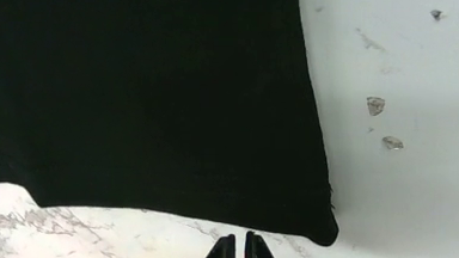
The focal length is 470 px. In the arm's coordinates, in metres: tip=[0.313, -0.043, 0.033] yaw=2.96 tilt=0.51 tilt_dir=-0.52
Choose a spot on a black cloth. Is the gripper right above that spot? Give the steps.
Black cloth: pixel (92, 51)
Going straight down, the gripper lands at: (263, 210)
Error right in the image ≈ -0.061 m
Error up in the image ≈ 0.047 m
Image right, in the arm's axes = (cos(yaw), sin(yaw)) = (cos(2.96), sin(2.96)) = (-0.984, 0.181)
Image up, in the arm's axes = (-sin(yaw), cos(yaw)) = (-0.181, -0.984)
Move = error right × image right + error up × image up = -0.061 × (-0.984, 0.181) + 0.047 × (-0.181, -0.984) = (0.052, -0.057) m
Goal = tip + move = (0.313, -0.043) + (0.052, -0.057) = (0.365, -0.100) m
Length of the move = √(0.052² + (-0.057)²) = 0.077 m
Lined up (within 0.02 m)? 0.077 ≥ 0.02, so no
